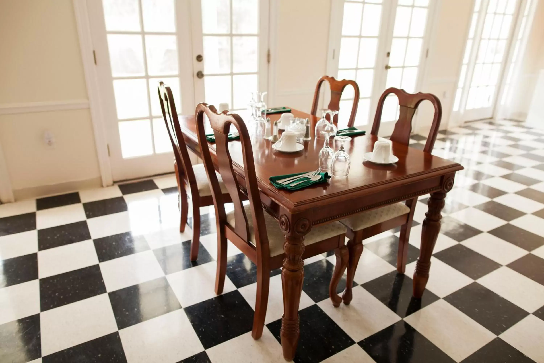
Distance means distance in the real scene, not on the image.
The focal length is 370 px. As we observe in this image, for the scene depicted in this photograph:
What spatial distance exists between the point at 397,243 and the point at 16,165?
2.79 metres

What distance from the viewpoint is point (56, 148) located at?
2.86 m

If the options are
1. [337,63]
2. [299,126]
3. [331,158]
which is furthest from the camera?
[337,63]

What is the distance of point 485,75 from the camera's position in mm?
5391

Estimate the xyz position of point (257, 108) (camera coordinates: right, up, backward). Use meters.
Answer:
(-0.08, 0.42, -2.15)

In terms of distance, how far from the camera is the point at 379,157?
159cm

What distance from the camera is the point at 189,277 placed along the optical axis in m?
2.03

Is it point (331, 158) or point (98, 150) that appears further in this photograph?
point (98, 150)

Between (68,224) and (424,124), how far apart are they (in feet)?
14.2

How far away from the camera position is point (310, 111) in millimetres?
3357

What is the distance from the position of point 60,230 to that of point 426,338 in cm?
227

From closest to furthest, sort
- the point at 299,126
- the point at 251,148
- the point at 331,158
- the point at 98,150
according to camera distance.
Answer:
the point at 251,148, the point at 331,158, the point at 299,126, the point at 98,150

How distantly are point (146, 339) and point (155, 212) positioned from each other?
1.22 metres

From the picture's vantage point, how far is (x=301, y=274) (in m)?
1.37

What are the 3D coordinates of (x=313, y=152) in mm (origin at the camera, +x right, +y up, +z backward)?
(199, 141, -1779)

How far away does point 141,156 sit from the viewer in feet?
10.6

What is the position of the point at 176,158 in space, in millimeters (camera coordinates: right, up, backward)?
(-574, 139, -2223)

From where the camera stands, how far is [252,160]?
4.18ft

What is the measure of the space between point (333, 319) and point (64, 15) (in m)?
2.64

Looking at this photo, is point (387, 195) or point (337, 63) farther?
point (337, 63)

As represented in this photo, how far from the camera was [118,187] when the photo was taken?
312 cm

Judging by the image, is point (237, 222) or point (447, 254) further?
point (447, 254)

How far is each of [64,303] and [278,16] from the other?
2820 mm
